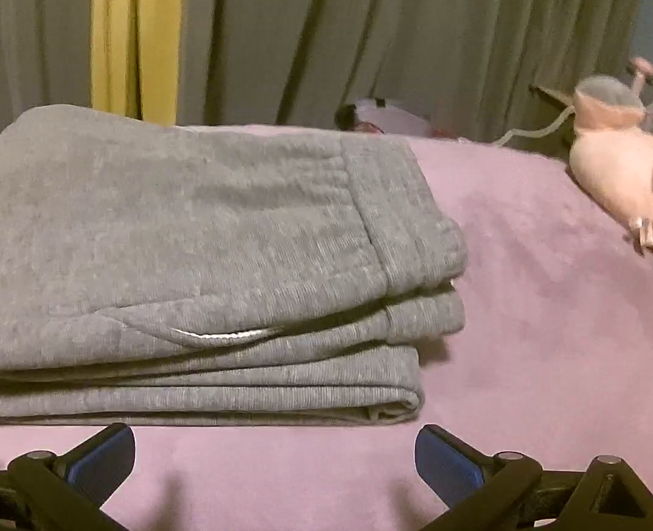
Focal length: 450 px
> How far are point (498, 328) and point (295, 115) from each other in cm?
Around 107 centimetres, point to point.
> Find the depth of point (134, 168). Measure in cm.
Close to 29 centimetres.
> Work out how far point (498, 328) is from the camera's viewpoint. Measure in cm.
Its depth is about 29 centimetres.
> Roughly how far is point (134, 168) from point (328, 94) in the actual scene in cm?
Roughly 103 centimetres in a straight line.
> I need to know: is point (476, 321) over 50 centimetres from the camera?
No
